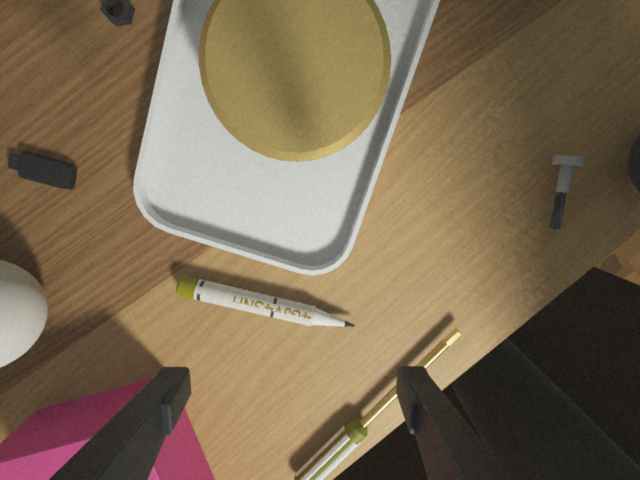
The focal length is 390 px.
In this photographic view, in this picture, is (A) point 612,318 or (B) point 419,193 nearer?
(B) point 419,193

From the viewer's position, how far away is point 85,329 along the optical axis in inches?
9.29

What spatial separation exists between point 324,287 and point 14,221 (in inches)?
7.11

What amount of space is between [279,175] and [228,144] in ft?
0.10

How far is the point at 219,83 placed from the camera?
0.559 feet

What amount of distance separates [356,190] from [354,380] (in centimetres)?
11.8

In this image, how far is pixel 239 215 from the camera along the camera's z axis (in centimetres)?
21.8

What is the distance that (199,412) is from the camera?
24.8 centimetres

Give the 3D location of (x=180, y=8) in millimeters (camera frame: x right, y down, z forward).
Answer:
(-68, -113, 190)

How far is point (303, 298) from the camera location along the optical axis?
0.761ft

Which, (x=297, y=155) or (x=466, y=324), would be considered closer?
(x=297, y=155)

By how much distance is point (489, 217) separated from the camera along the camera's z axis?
0.22 m

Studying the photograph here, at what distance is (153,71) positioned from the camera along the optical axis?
0.20m

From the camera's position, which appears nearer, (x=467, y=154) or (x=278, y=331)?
(x=467, y=154)

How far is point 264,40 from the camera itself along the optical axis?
16.7 cm

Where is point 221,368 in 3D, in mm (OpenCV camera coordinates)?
(-61, 79, 242)

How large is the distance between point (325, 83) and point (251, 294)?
0.393ft
